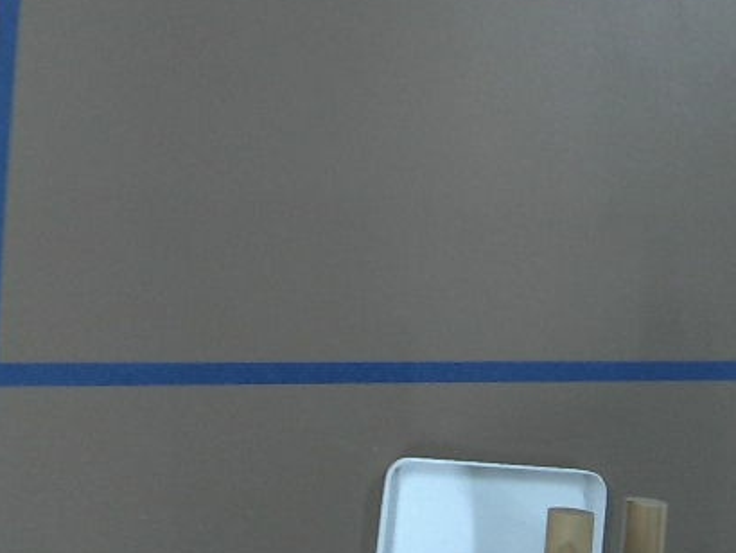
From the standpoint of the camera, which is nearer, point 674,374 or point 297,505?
point 297,505

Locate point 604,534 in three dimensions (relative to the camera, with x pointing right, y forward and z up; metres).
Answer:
(0.113, 0.396, -0.124)

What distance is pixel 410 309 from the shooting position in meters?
0.392

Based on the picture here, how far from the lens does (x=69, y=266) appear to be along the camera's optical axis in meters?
0.371

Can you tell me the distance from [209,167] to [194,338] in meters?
0.077

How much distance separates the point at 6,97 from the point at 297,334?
16.3 cm

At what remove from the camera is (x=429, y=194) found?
399mm

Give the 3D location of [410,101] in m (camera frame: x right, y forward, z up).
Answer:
(0.020, 0.402, 0.085)

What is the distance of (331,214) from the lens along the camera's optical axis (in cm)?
39.1

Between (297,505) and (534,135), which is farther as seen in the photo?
(534,135)

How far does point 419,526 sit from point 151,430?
4.99 inches

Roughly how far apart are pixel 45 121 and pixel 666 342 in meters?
0.309

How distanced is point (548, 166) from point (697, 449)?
160 mm

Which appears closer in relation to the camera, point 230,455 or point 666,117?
point 230,455

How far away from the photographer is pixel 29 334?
36.6 centimetres

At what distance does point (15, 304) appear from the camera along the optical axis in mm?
366

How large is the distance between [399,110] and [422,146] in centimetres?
2.1

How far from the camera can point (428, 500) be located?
384 mm

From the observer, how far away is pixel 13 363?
0.364 metres

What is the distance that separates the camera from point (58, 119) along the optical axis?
1.234 feet

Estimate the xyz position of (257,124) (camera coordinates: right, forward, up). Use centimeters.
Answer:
(-5.1, 38.9, 7.0)
